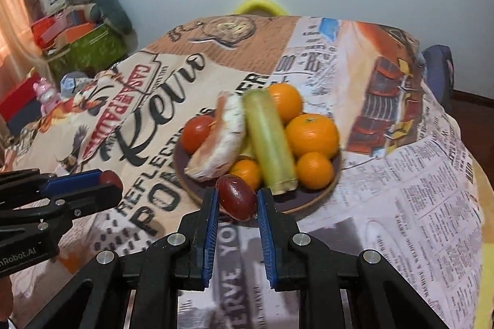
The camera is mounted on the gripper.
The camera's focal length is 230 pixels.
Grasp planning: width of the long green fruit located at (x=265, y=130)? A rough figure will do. ~3 centimetres
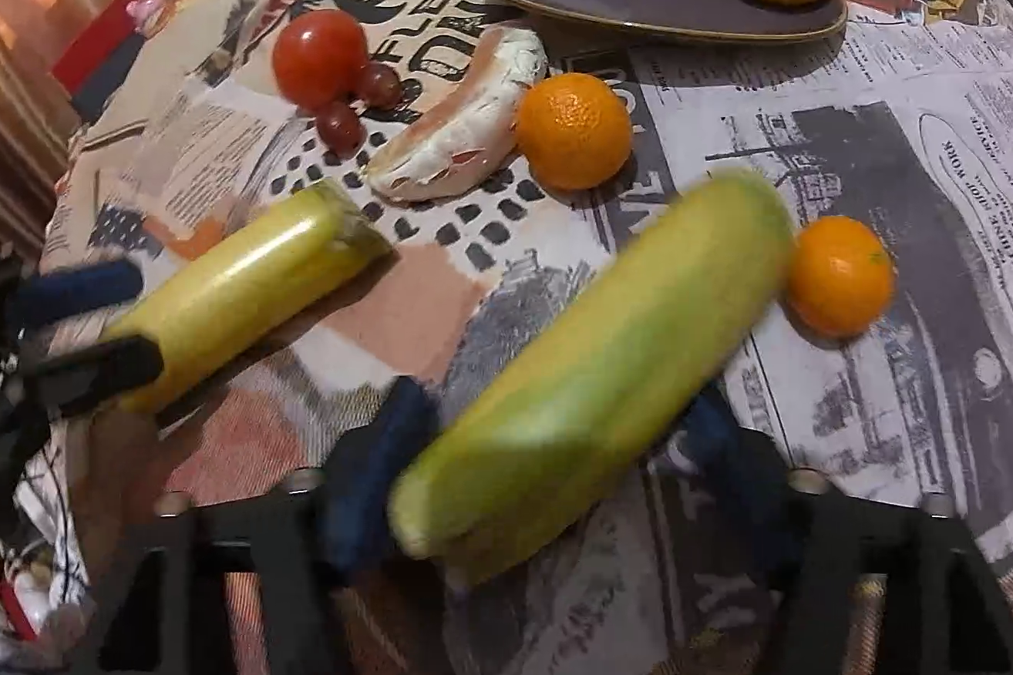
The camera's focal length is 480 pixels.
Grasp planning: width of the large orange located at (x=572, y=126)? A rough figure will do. ~3 centimetres
